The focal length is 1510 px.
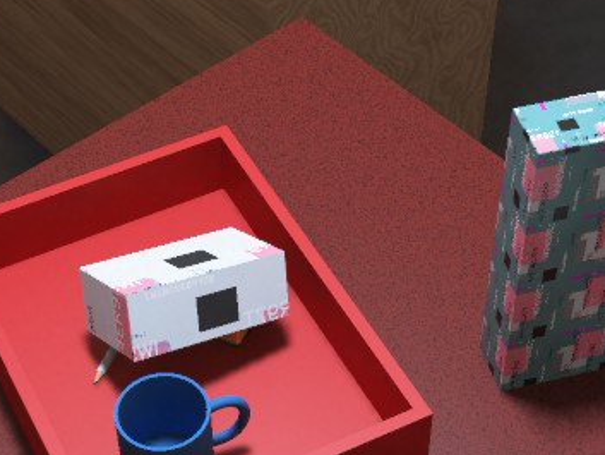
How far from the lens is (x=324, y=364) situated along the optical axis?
4.531 ft

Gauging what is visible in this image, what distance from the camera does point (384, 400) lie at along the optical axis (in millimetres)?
1315

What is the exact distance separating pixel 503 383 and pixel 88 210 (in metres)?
0.43

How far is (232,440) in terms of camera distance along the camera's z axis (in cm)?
132.2

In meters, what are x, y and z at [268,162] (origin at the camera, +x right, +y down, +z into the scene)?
(-0.036, -0.067, 1.571)

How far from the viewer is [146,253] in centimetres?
137.3

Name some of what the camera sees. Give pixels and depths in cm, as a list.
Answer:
- box (184,292): 130.3 cm
- mug (170,423): 131.4 cm

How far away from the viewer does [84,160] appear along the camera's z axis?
5.161ft

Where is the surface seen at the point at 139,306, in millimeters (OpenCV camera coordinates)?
(-139, 67, 1282)

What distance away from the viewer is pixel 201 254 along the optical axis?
1.36 metres

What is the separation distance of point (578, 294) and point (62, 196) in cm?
49.6

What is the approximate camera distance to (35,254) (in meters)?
1.47

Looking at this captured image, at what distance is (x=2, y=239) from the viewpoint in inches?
56.63
